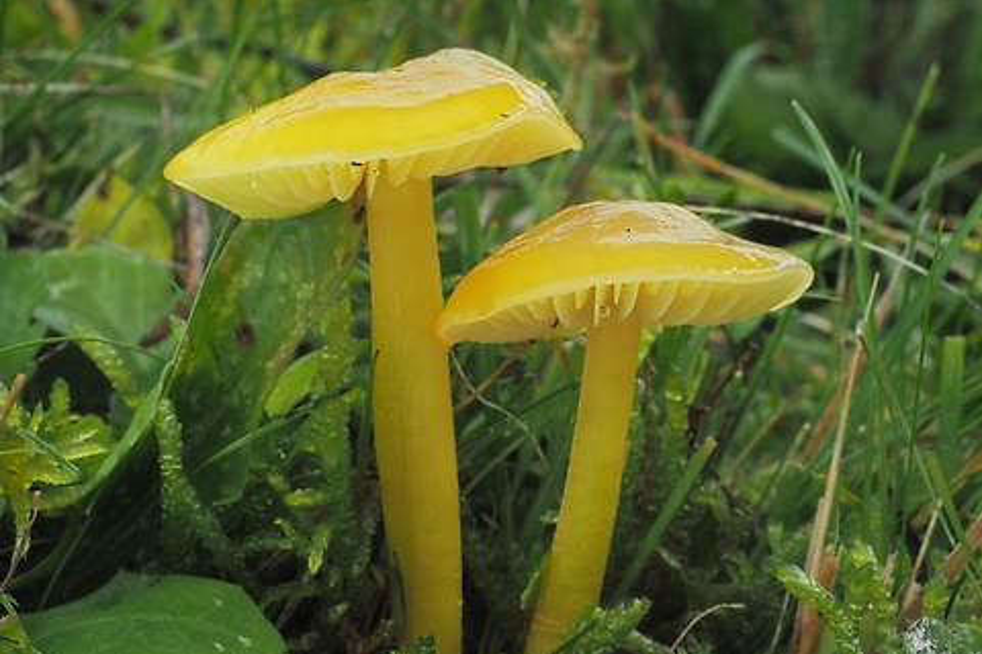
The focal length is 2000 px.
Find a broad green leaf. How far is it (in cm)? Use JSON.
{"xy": [252, 334], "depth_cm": 20.9}
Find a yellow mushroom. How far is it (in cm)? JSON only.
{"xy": [404, 264], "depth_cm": 19.6}
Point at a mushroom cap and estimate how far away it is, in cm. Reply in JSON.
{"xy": [373, 135], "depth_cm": 17.5}
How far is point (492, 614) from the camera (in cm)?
21.8
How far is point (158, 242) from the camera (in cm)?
27.0
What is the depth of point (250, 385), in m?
0.208
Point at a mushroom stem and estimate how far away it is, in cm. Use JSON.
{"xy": [416, 419], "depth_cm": 19.9}
